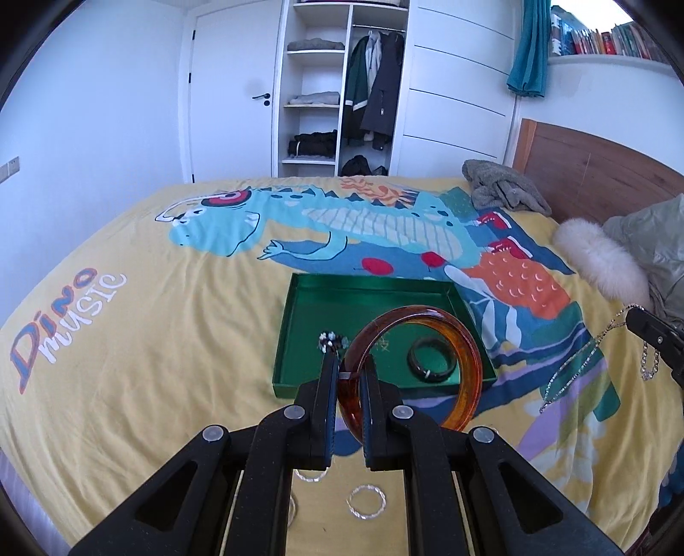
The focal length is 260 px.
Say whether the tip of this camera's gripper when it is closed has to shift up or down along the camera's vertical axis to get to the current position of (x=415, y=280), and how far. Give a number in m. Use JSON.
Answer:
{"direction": "up", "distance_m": 0.054}

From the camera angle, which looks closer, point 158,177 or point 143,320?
point 143,320

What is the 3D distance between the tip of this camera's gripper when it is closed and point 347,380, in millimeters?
25

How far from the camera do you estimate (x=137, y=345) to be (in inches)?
12.65

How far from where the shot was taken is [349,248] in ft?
1.931

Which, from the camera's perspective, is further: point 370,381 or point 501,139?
point 501,139

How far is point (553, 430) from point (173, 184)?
2804 mm

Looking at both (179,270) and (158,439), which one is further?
(179,270)

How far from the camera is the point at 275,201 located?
0.808m

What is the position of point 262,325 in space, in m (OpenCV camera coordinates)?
(-0.134, 0.053, 0.395)

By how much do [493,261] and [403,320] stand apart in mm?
579

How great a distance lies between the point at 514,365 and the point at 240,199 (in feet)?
2.999

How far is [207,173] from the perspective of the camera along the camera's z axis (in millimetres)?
2018

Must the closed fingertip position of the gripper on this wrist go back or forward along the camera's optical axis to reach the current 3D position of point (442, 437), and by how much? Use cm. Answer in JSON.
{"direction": "back", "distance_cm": 6.2}

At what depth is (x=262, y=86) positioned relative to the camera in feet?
5.055

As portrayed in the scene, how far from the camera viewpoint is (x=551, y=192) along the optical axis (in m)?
0.876

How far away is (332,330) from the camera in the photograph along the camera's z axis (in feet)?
1.311

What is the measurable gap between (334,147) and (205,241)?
1.255 m

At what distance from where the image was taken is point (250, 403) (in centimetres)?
29.6

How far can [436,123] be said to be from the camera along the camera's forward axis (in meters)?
1.252

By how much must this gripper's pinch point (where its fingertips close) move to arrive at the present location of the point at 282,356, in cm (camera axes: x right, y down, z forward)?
(-8.9, 5.5, 21.8)

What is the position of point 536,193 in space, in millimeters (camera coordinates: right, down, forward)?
(695, -362, 737)

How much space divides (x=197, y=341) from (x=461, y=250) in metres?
0.625

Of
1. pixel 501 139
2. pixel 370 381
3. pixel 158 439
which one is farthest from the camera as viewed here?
pixel 501 139

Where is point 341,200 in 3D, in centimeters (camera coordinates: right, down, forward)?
(-2.2, -30.4, 84.2)

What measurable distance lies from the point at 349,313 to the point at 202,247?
0.389m

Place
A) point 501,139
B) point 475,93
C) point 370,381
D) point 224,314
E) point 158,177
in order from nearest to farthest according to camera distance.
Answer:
1. point 370,381
2. point 224,314
3. point 475,93
4. point 501,139
5. point 158,177
